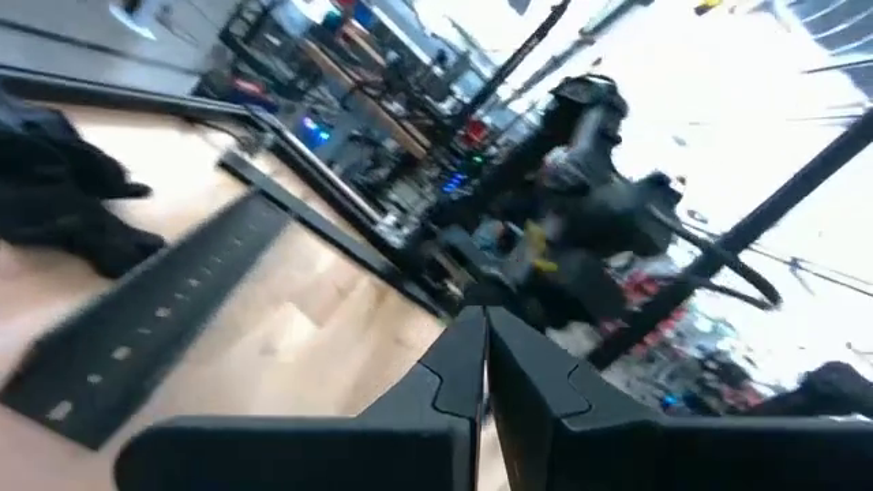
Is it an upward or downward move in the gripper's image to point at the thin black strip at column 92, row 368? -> Down, in the camera frame.
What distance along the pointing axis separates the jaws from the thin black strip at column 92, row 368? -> Around 4.3in forward.
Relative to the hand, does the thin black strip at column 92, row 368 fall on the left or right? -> For the thin black strip at column 92, row 368, it's left.
